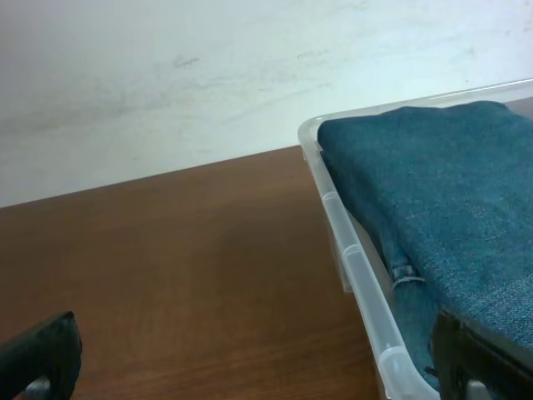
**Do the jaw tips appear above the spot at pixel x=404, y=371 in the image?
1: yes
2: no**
1

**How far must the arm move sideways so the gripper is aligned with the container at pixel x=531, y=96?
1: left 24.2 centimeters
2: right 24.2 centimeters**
2

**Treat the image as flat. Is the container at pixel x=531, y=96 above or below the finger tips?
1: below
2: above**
2

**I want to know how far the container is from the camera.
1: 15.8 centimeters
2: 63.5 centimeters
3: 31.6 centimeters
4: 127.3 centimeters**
3

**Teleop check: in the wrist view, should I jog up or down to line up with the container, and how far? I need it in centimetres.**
up 1.6 centimeters

